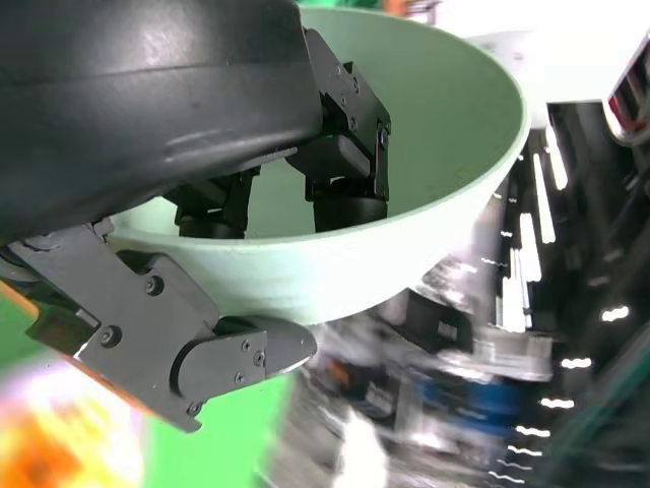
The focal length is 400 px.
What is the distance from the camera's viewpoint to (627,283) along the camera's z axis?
3.42m

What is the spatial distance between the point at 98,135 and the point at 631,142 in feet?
15.00

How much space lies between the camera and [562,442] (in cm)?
356.4

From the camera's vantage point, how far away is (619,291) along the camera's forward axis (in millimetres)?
3486

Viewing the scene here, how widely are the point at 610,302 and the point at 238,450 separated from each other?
3930 millimetres

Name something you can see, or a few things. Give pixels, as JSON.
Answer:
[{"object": "bowl", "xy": [427, 154]}]

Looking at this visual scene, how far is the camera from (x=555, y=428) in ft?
11.82

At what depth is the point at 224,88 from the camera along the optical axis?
3.11 inches

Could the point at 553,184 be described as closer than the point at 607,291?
No

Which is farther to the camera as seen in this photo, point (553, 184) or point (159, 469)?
point (553, 184)

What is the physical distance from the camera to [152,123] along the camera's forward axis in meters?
0.07

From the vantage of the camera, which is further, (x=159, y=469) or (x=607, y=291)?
(x=607, y=291)

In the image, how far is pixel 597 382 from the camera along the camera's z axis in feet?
11.60

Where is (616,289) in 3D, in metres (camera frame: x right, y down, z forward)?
(2.544, 0.396, 3.500)

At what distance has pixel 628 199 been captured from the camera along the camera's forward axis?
3538mm

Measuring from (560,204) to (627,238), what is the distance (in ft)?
2.91

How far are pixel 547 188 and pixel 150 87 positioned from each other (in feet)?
16.17

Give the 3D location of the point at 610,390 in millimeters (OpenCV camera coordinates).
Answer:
(2434, 1274, 3419)
